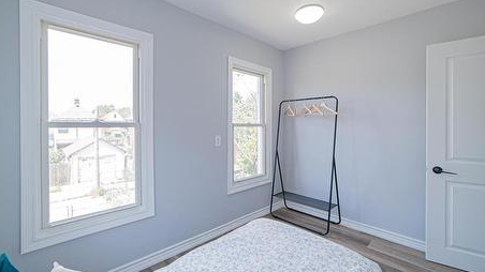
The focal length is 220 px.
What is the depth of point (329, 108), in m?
2.877
